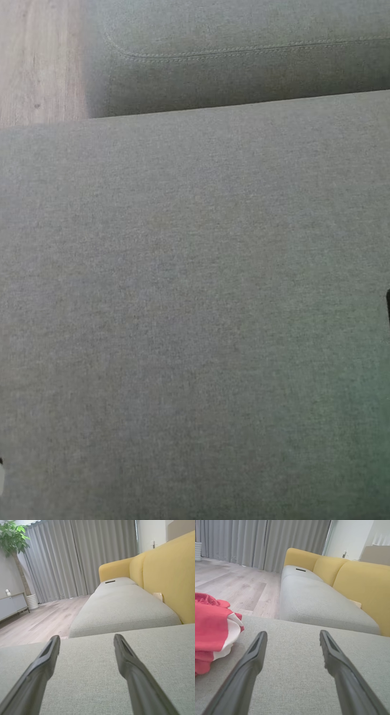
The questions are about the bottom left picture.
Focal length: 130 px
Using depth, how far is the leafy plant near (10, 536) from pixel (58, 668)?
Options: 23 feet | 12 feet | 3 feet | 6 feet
12 feet
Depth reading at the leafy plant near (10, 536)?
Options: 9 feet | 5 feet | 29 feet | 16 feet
9 feet
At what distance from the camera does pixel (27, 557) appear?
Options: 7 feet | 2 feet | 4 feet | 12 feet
12 feet
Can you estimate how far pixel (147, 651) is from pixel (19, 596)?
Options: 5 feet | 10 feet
10 feet
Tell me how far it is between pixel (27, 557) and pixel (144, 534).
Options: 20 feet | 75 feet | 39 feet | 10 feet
10 feet
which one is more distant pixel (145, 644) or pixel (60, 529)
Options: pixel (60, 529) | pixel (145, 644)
pixel (60, 529)
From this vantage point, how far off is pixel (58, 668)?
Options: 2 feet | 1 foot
1 foot
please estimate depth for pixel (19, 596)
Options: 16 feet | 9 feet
9 feet
